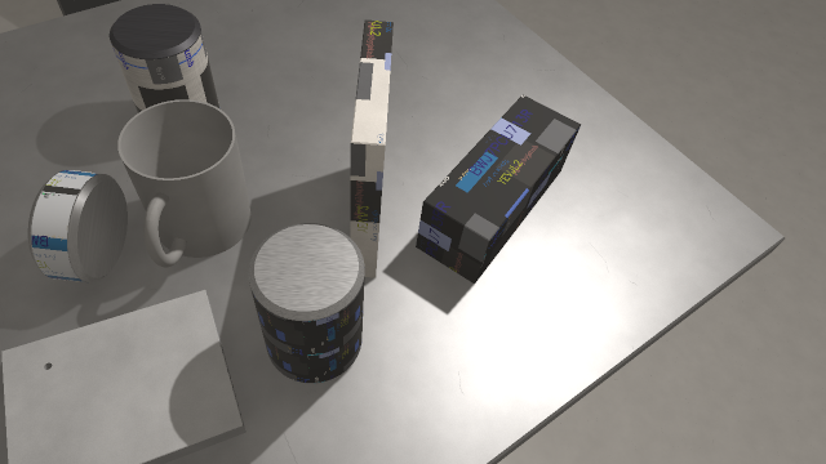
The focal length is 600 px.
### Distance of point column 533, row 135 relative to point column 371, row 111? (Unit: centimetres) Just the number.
19.3

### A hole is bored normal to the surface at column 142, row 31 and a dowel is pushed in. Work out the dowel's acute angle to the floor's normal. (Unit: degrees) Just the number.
0

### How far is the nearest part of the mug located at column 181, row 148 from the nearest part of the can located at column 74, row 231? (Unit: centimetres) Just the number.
1.5

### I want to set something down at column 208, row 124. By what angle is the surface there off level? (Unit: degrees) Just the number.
90

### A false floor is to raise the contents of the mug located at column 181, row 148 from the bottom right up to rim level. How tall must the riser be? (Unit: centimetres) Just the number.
9.8

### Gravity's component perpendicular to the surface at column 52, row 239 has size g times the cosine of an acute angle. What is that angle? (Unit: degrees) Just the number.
48

